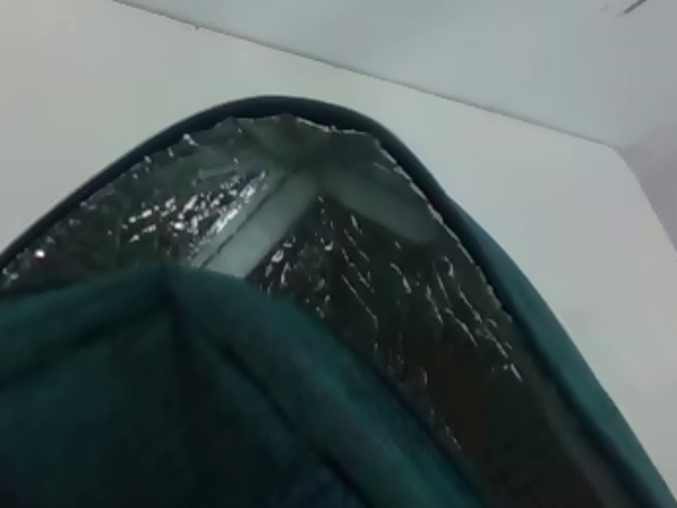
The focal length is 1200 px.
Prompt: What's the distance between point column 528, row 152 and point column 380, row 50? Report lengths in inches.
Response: Roughly 7.7in.

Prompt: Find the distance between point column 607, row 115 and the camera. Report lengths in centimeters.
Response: Roughly 89.8cm.

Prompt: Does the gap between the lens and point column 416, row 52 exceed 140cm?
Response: Nope.

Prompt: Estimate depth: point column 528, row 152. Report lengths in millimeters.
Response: Roughly 831mm.

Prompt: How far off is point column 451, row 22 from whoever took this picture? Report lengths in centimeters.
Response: Roughly 67.4cm.

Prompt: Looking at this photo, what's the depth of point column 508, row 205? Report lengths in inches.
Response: Roughly 30.1in.

